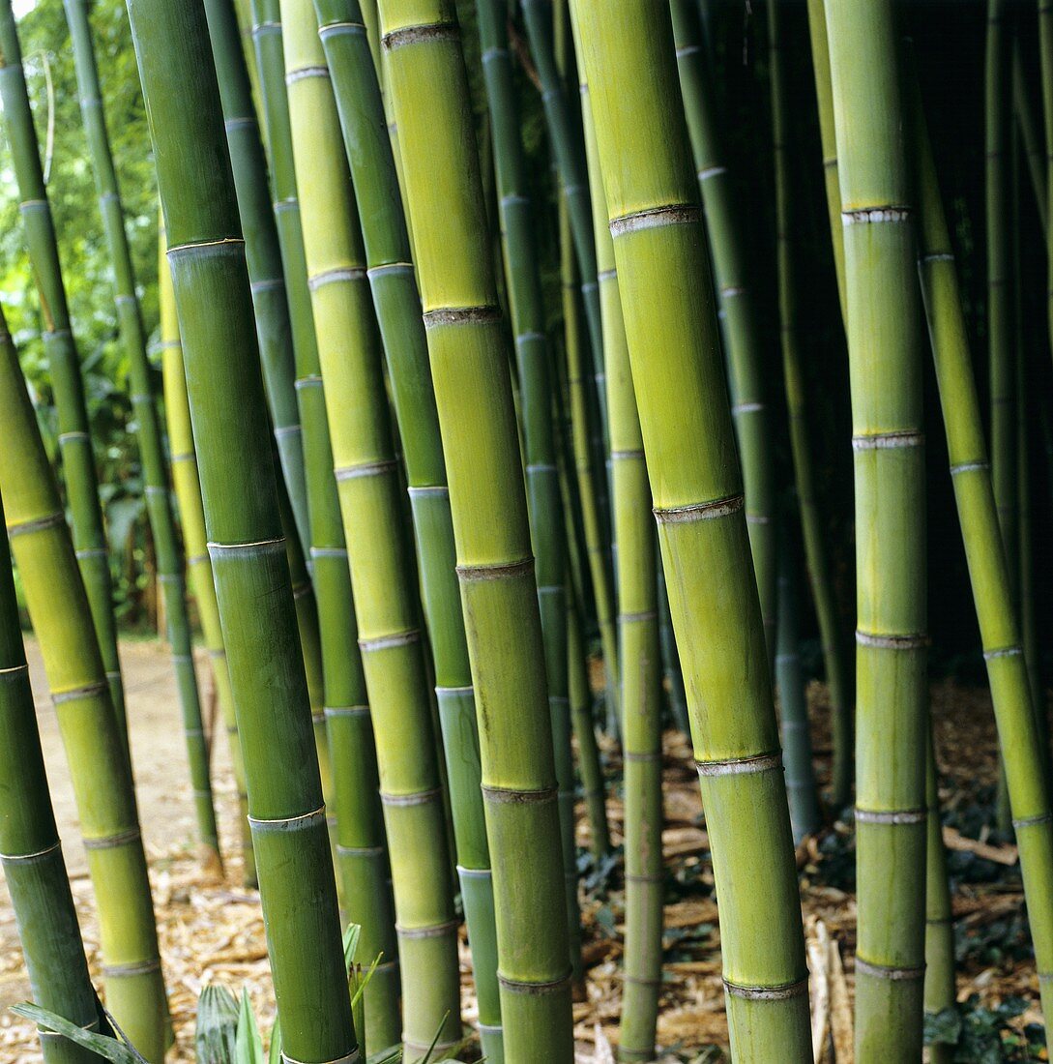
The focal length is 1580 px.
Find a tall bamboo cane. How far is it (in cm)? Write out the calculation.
Location: (886, 529)
Edges: (871, 8), (901, 1057)
Size in pixels = √((901 − 871)² + (1057 − 8)²) = 1049 px
Physical size ≈ 124.8 cm
Depth = focal length × physical size ÷ size in pixels = 1580 × 124.8 ÷ 1049 = 188.0 cm
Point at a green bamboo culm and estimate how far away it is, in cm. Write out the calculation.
Location: (699, 521)
Edges: (625, 0), (780, 1057)
Size in pixels = √((780 − 625)² + (1057 − 0)²) = 1068 px
Physical size ≈ 104.5 cm
Depth = focal length × physical size ÷ size in pixels = 1580 × 104.5 ÷ 1068 = 154.6 cm
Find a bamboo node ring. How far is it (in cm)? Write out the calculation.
Location: (699, 511)
Edges: (656, 517), (743, 502)
Size in pixels = √((743 − 656)² + (517 − 502)²) = 88 px
Physical size ≈ 8.6 cm
Depth = focal length × physical size ÷ size in pixels = 1580 × 8.6 ÷ 88 = 154.4 cm
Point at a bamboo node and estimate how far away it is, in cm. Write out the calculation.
Location: (656, 219)
Edges: (609, 226), (700, 211)
Size in pixels = √((700 − 609)² + (226 − 211)²) = 92 px
Physical size ≈ 8.8 cm
Depth = focal length × physical size ÷ size in pixels = 1580 × 8.8 ÷ 92 = 151.1 cm
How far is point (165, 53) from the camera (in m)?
1.511
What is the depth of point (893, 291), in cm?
179.3
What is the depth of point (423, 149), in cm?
160.5
